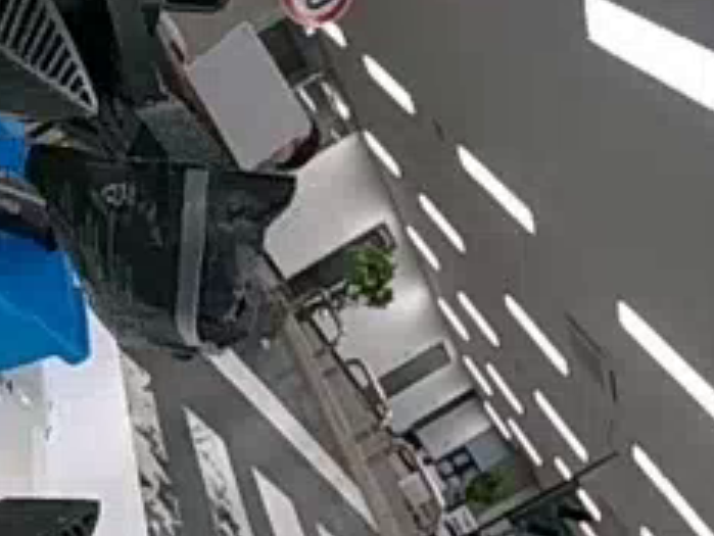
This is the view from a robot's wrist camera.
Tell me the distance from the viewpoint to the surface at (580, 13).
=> That's 3.54 meters.
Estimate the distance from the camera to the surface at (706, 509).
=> Close to 5.54 meters.
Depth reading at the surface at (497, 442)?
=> 8.75 meters.
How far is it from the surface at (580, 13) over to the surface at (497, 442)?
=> My estimate is 6.40 meters.
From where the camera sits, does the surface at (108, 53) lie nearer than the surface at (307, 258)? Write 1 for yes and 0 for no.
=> 1
